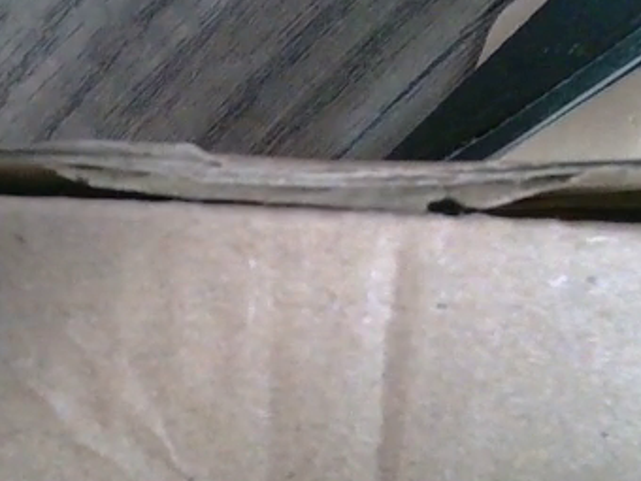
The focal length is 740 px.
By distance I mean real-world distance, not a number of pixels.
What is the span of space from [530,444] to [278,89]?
0.11 metres

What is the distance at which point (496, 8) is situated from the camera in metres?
0.16

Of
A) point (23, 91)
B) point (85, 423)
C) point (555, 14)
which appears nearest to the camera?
point (85, 423)

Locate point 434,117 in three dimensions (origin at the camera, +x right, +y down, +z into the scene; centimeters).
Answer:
(1.3, -1.4, 8.5)

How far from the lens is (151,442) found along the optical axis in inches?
1.71

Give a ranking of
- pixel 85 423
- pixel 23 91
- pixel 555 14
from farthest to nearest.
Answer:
pixel 23 91
pixel 555 14
pixel 85 423

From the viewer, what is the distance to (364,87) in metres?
0.15

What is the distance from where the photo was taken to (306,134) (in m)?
0.15

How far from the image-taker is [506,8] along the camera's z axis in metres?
0.16

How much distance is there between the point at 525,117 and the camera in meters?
0.08

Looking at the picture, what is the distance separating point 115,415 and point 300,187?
1.9cm

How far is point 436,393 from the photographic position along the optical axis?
4.7 cm

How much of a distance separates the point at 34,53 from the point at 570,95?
106mm

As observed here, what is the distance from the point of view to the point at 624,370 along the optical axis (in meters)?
0.05

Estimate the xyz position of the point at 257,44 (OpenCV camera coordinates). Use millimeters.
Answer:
(-13, -39, 149)

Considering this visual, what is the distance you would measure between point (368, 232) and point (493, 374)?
1.2 cm

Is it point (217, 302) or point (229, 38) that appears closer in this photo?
point (217, 302)

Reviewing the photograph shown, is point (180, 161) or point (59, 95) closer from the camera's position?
point (180, 161)

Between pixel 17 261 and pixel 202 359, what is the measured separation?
0.01 metres

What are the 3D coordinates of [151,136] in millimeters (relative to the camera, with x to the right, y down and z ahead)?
(-34, -21, 147)

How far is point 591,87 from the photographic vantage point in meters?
0.08

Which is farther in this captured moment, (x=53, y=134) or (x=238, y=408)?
(x=53, y=134)

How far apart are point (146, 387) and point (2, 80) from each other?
0.12 metres
